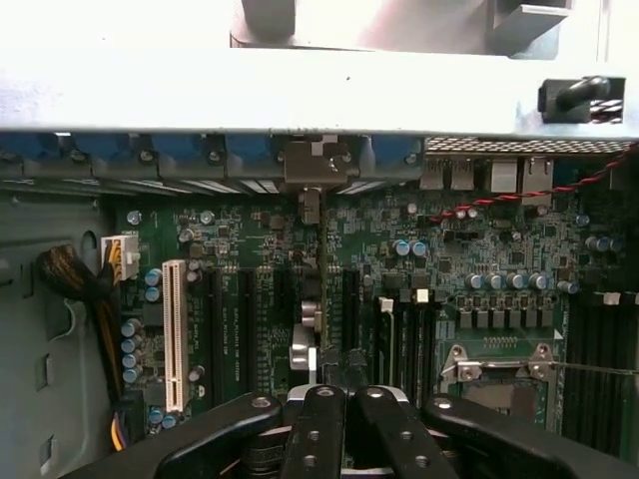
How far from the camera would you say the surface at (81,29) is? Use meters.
About 0.233m
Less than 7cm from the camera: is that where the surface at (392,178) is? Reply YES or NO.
NO
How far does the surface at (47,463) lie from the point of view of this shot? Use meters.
About 0.176m
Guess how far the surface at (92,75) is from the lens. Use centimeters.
About 7.7cm
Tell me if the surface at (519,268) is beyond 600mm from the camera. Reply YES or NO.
NO
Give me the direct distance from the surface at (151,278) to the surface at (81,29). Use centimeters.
About 15.6cm
